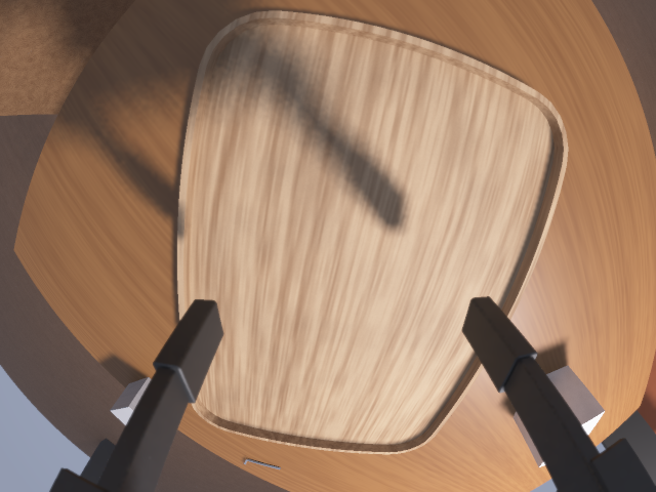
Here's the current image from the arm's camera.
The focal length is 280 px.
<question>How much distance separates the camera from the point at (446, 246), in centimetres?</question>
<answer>about 15.3 cm</answer>
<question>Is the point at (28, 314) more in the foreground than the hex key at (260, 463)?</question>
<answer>no</answer>
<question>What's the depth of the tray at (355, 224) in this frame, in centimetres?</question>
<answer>about 15.0 cm</answer>
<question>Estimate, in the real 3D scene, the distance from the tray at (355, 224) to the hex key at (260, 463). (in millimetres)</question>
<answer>about 280 mm</answer>
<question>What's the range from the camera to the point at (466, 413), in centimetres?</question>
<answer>about 21.0 cm</answer>
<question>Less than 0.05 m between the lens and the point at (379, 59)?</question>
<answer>no</answer>
